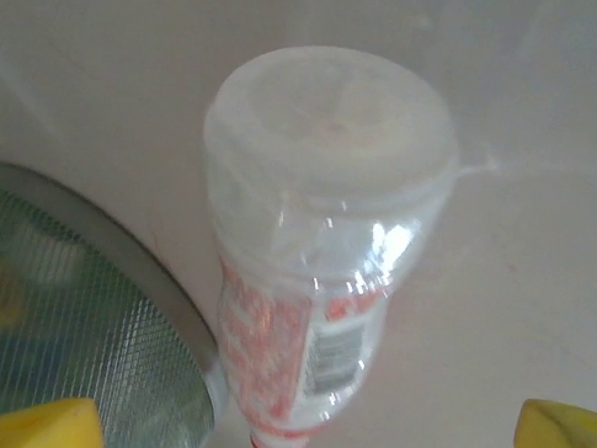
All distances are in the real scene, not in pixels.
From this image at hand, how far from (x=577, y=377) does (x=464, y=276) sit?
5.4 centimetres

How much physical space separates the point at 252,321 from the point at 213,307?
112mm

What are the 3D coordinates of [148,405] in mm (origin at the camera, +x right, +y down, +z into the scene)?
(-66, 80, 209)

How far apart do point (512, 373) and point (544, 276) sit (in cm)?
4.8

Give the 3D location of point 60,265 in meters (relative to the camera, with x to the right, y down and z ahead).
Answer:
(-0.103, 0.018, 0.209)

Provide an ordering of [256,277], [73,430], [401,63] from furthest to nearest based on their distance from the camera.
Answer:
[401,63] → [256,277] → [73,430]

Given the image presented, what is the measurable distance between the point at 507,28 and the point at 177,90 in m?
0.105

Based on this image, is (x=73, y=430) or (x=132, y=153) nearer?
(x=73, y=430)

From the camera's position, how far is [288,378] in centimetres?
13.9

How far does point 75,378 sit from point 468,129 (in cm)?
16.9

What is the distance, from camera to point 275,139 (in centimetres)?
9.3

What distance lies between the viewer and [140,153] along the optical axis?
0.638 ft

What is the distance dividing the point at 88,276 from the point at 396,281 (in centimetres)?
13.4

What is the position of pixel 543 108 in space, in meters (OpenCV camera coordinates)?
(0.061, -0.029, 0.121)

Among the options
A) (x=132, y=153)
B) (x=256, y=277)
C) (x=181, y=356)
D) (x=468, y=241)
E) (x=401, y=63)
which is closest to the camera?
(x=256, y=277)

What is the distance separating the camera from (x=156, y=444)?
8.34 inches

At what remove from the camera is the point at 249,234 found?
10.2 cm

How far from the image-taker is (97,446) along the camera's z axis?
94 mm

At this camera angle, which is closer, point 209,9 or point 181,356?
point 209,9

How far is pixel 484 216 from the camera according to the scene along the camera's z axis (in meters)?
0.144

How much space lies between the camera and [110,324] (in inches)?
8.13

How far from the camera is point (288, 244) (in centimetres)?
9.7

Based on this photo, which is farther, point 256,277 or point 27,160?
point 27,160
